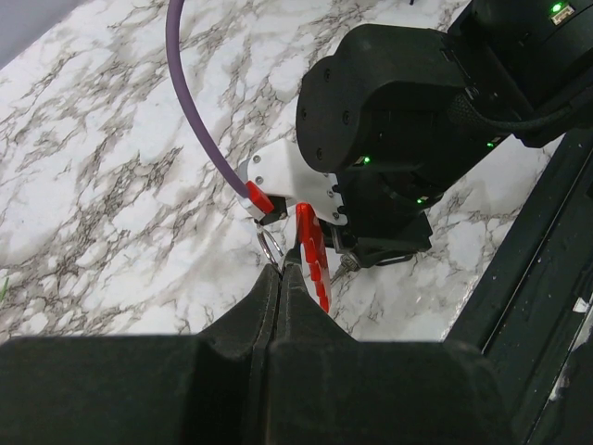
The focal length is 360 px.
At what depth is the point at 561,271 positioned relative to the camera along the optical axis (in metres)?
0.371

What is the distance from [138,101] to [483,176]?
452 millimetres

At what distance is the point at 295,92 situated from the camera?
47.7 cm

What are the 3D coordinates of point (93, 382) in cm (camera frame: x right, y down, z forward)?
(-1.8, 1.4, 3.2)

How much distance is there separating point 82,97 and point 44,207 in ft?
0.548

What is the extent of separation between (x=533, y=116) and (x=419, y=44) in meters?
0.065

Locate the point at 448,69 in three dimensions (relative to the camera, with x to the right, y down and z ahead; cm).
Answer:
(7.0, -7.4, 16.8)

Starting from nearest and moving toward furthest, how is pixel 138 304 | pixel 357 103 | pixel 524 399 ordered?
pixel 357 103 < pixel 524 399 < pixel 138 304

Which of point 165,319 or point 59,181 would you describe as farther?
point 59,181

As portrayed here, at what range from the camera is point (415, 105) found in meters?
0.166

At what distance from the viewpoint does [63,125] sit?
0.488m

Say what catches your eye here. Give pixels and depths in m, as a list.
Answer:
- red tag [312, 255]: 0.210 m

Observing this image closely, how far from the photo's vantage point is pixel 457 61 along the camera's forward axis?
17.5 centimetres

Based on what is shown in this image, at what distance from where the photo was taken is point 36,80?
1.713 ft

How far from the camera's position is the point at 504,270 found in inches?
14.82

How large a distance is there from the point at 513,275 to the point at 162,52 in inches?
21.23

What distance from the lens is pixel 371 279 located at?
0.383 meters

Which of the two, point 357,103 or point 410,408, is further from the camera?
point 357,103
